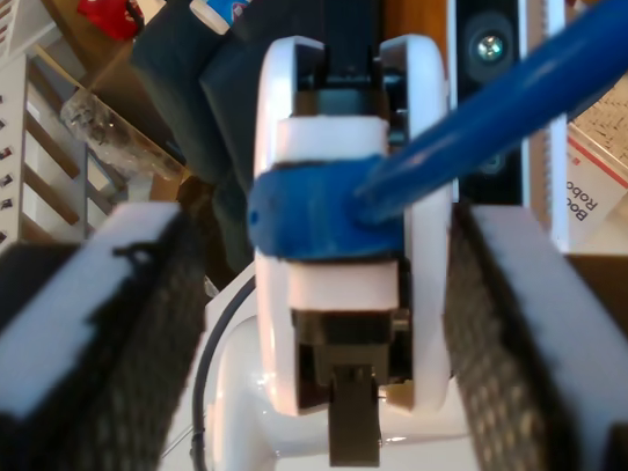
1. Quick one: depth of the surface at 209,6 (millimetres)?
1748
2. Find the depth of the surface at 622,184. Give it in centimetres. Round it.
136
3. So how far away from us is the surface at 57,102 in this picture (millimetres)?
3742
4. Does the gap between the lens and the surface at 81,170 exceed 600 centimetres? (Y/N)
N.
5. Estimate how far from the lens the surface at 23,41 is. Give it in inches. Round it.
138
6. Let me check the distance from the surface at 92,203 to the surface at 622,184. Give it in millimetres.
3626
